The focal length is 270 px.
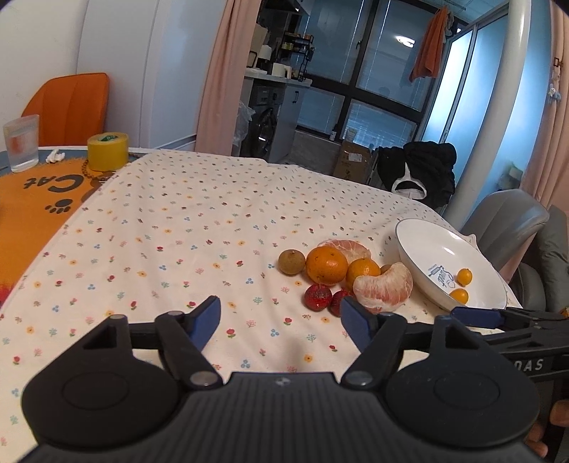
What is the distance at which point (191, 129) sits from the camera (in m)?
1.065

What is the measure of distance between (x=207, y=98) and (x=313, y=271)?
107.3 centimetres

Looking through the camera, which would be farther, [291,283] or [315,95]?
[315,95]

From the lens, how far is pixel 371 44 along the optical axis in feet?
6.738

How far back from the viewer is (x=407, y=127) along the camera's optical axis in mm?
2378

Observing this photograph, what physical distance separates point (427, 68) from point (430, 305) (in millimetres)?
2042

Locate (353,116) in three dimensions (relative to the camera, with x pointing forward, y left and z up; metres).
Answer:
(2.533, -0.752, 1.291)

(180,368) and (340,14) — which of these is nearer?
(180,368)

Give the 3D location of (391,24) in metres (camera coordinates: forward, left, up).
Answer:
(1.862, -1.115, 2.177)

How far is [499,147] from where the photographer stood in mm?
925

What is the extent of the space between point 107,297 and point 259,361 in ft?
0.457

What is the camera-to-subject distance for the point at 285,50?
2.257 meters

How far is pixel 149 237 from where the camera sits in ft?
0.863

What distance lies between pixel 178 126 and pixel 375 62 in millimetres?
2256

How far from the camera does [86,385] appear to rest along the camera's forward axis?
45 millimetres

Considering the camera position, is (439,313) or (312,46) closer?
(439,313)

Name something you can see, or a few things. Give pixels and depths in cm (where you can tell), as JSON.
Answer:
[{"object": "yellow tape roll", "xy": [107, 151], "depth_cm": 35.3}, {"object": "white plate", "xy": [415, 245], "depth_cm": 36.7}, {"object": "brown round fruit", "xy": [292, 262], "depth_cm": 26.5}, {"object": "orange cat mat", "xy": [32, 206]}, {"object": "grey chair", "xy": [505, 220], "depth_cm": 88.2}]

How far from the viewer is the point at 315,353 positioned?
0.661 feet
